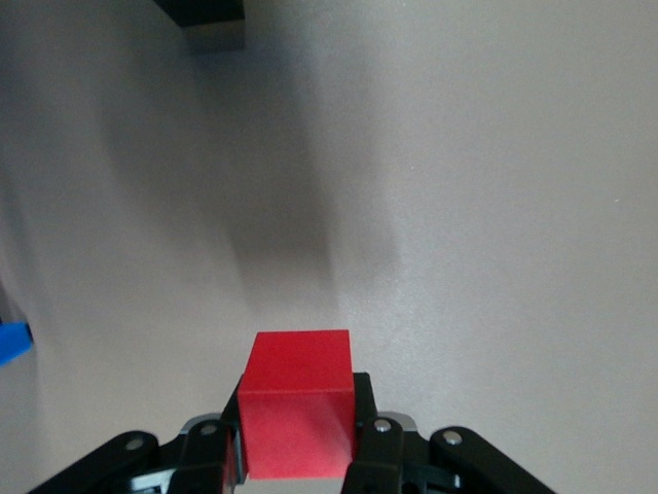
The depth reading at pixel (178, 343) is 23.2 cm.
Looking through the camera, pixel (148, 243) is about 22.2 cm away.
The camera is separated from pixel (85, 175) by 21.6 cm.
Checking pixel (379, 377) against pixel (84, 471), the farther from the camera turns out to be pixel (379, 377).
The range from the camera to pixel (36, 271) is 22.6 cm.
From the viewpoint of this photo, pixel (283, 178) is 21.6 cm away.
